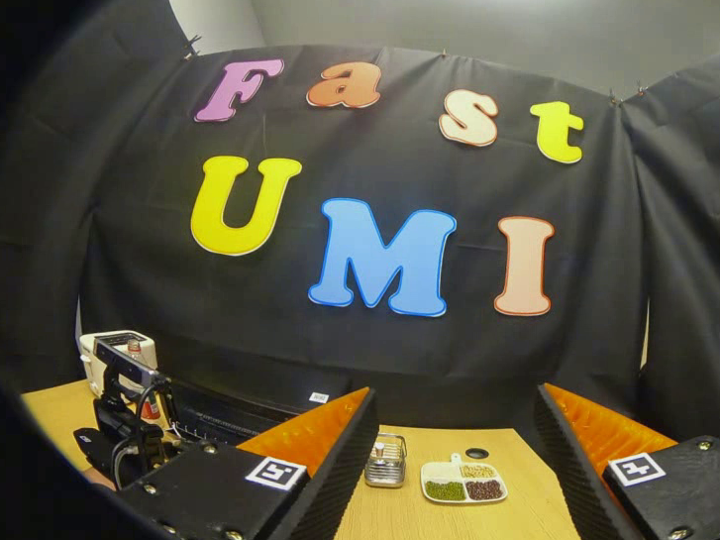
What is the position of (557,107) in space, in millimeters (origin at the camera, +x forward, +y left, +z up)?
(829, -653, 668)

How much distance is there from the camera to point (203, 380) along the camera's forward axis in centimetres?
50.9

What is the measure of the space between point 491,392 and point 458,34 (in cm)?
161.0

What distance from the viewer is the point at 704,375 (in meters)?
0.375

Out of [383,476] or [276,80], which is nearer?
[383,476]

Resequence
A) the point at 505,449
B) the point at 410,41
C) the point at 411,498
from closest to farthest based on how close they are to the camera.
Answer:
1. the point at 411,498
2. the point at 505,449
3. the point at 410,41

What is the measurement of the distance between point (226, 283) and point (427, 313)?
1.811 feet

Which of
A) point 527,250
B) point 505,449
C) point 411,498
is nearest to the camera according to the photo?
point 411,498

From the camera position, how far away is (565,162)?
78.7 centimetres

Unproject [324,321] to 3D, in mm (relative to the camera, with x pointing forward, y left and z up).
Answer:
(798, 94, -146)

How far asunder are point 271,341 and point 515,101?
1136 millimetres

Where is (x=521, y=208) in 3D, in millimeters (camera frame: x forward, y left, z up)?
(778, -437, 194)

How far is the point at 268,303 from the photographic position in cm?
82.0

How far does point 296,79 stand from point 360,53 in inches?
10.23

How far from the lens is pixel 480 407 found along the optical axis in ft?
2.363

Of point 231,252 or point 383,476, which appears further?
point 231,252

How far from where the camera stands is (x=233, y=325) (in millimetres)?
825

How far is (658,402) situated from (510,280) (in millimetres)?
602

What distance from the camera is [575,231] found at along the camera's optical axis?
747mm

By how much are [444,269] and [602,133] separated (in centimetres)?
83.8

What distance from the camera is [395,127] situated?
33.47 inches

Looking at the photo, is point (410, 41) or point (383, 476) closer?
point (383, 476)

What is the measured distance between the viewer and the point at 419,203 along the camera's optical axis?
2.643 ft
